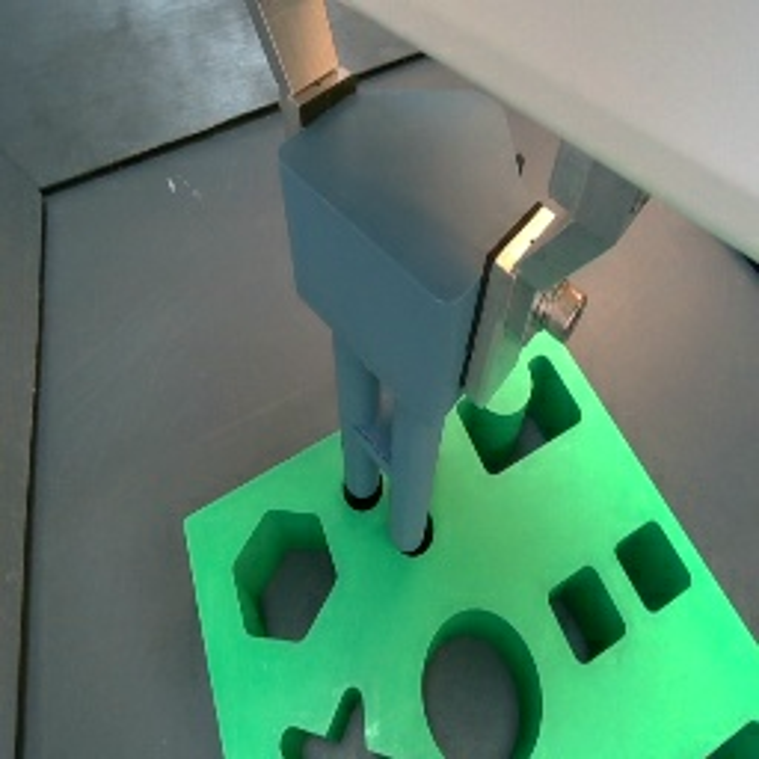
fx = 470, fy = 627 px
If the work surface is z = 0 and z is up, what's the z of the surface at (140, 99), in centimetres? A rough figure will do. about 3 centimetres
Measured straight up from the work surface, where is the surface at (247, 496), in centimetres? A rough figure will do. about 5 centimetres
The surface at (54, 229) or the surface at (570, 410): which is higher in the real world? the surface at (570, 410)
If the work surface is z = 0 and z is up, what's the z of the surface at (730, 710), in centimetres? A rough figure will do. about 5 centimetres
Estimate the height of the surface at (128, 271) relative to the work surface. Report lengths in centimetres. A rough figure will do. about 0 centimetres
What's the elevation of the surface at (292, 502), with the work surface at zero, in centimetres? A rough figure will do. about 5 centimetres
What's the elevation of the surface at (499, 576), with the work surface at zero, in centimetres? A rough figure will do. about 5 centimetres
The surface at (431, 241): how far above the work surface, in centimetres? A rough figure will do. about 19 centimetres
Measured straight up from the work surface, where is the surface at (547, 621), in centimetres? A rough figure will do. about 5 centimetres
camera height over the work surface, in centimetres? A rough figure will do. about 28 centimetres
